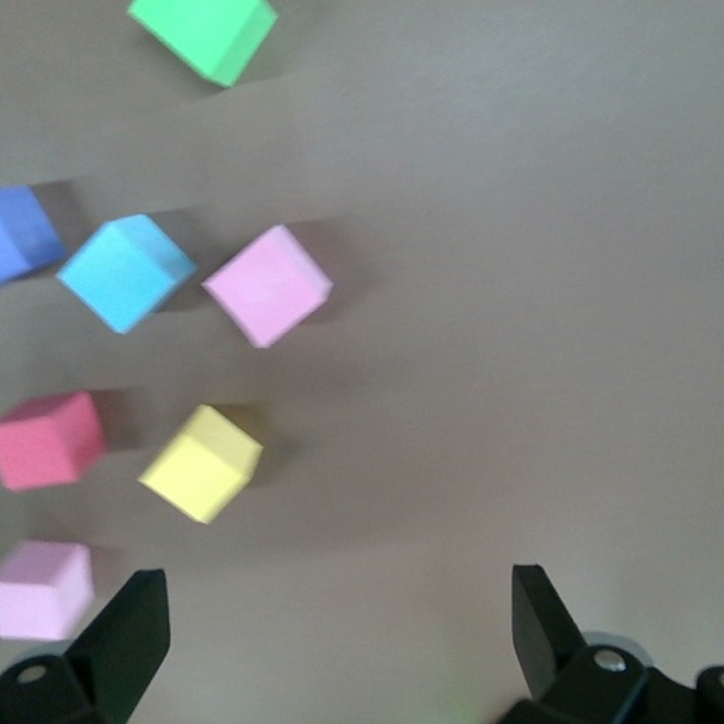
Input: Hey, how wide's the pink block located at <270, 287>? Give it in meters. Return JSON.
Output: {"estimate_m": 0.074}
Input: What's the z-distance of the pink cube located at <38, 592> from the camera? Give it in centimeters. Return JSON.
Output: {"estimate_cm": 51.9}
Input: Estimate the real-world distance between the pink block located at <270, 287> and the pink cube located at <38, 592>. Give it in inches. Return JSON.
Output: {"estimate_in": 14.1}
